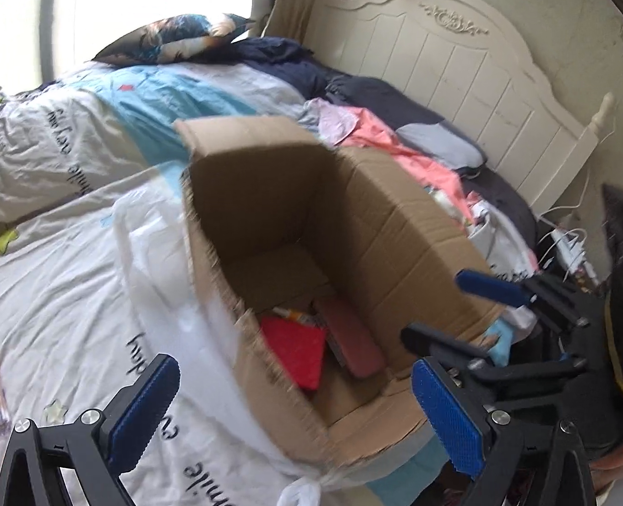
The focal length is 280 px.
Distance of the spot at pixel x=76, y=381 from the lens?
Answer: Roughly 19.4 cm
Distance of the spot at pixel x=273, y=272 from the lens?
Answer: Roughly 34.8 cm
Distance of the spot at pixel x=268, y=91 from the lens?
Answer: Roughly 57.6 cm
